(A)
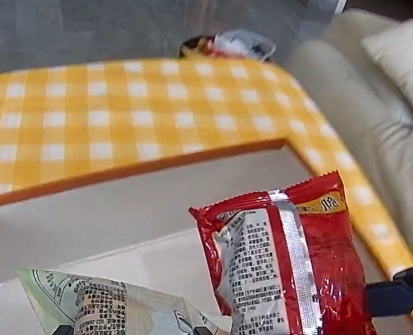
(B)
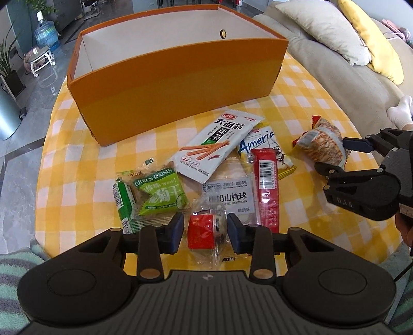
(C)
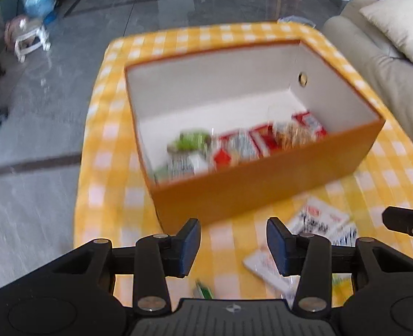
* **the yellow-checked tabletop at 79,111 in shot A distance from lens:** 50.5 centimetres
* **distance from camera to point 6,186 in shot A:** 39.6 centimetres
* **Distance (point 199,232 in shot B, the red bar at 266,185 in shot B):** 10.0 centimetres
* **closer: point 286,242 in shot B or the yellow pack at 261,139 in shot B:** point 286,242 in shot B
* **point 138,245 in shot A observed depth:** 38.3 centimetres
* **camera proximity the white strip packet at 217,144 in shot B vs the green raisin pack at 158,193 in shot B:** the green raisin pack
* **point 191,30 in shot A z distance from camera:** 168.8 centimetres
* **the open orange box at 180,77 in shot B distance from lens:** 20.5 centimetres
